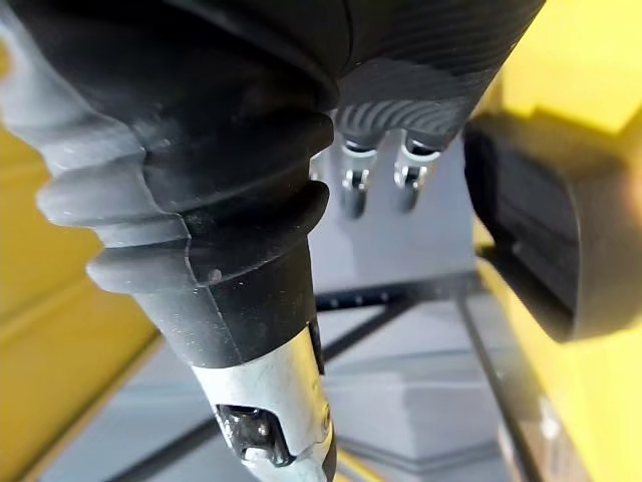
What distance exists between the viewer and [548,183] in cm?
15.9

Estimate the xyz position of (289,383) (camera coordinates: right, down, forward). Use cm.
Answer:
(-0.7, 3.8, 8.9)

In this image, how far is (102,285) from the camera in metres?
0.070

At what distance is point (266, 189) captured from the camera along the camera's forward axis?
6.3cm

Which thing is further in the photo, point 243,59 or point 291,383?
point 291,383

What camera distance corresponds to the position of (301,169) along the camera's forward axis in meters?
0.068

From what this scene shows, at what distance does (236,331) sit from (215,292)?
0.012 m

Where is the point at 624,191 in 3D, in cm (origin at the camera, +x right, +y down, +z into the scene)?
(12.7, -2.5, 12.3)

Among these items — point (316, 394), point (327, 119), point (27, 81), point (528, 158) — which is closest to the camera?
point (27, 81)

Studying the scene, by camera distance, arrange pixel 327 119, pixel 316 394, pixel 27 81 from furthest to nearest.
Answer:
1. pixel 316 394
2. pixel 327 119
3. pixel 27 81

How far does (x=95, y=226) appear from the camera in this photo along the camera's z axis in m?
0.062

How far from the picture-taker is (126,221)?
0.198ft

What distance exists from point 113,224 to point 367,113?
3.28 inches

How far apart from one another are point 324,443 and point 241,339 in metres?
0.054

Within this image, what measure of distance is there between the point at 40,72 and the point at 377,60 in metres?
0.063

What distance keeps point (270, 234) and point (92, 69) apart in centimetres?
3.9

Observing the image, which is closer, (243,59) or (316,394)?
(243,59)

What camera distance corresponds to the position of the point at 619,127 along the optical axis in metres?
0.118

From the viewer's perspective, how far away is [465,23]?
6.3 centimetres

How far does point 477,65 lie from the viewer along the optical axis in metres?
0.076

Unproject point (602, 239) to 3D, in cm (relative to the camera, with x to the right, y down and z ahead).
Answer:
(12.8, -0.6, 13.4)

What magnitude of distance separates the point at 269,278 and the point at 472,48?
0.238ft

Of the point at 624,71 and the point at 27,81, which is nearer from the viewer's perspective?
the point at 27,81
